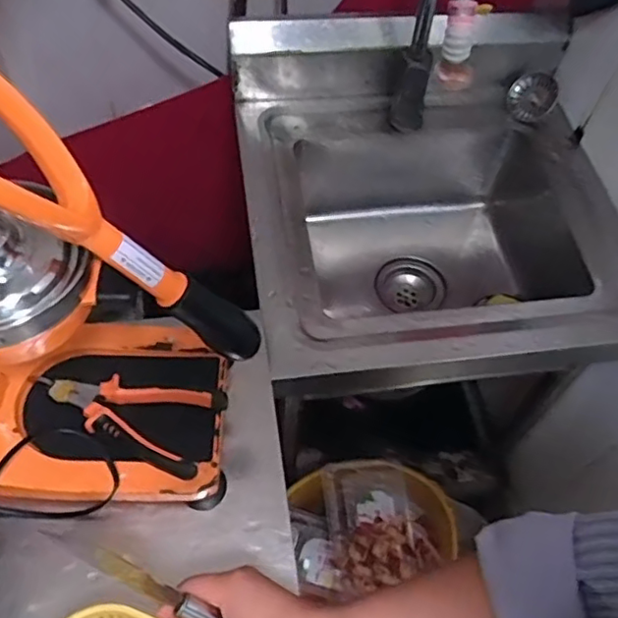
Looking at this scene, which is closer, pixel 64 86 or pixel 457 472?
pixel 457 472

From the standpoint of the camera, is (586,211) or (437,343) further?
(586,211)

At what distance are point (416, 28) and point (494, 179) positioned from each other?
0.907ft

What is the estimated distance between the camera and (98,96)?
1.47m

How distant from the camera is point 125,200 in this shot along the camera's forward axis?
115.7 cm

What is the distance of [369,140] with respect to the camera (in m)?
0.91

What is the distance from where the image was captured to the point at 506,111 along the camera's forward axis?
943 mm

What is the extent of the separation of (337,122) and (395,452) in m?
0.73

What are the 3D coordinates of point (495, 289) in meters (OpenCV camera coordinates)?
(0.300, -0.032, 0.982)

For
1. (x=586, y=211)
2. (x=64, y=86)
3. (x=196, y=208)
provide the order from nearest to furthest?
(x=586, y=211) → (x=196, y=208) → (x=64, y=86)

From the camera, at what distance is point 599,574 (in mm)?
370

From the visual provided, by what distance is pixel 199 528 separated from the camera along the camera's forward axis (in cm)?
56.7

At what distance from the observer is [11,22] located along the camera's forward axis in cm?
128.5

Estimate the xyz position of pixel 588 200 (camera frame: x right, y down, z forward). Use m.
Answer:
(0.386, -0.149, 0.845)

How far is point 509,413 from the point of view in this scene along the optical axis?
1.29 meters

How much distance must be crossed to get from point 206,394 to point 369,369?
196mm

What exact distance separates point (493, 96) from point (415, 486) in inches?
26.43

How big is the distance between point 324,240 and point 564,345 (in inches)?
16.79

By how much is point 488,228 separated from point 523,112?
0.620ft

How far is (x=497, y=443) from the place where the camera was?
1326mm

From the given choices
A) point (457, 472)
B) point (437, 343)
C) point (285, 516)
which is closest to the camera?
point (285, 516)

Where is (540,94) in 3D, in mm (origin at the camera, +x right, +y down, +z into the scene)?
(347, -321, 918)
